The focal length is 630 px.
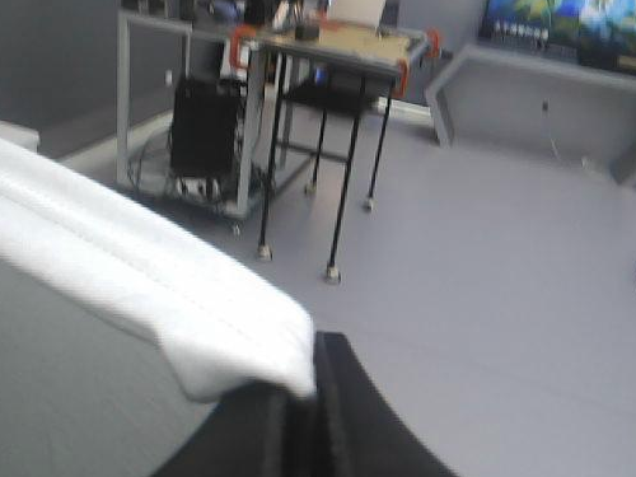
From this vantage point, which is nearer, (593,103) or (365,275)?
(365,275)

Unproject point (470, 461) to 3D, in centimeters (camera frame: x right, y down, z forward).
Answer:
(46.9, 68.8, 201.4)

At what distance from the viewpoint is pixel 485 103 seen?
16.439 feet

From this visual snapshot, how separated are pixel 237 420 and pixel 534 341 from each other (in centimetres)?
275.9

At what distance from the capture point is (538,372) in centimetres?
248.0

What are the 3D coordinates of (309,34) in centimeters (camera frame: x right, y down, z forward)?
(-3.6, -88.4, 269.6)

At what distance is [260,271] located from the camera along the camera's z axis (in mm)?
2802

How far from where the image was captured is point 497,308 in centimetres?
285.3

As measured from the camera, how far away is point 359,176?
397.4 cm

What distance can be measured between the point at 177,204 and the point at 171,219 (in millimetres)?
172

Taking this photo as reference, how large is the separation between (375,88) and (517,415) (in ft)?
4.873

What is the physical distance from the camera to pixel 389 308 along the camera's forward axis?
271.0 centimetres

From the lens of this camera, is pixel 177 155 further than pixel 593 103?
No

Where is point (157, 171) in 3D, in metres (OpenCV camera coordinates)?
(-0.856, -0.359, 3.303)

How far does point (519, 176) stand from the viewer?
452.5cm

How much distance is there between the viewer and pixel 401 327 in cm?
260.0

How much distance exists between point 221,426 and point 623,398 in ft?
8.744

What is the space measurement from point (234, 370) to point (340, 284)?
2.728 metres

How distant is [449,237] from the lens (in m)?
3.425

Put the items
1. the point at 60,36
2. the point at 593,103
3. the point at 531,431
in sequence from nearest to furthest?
the point at 531,431 < the point at 60,36 < the point at 593,103

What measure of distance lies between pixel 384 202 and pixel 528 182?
1.291 meters

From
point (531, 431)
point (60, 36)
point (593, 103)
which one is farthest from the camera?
point (593, 103)
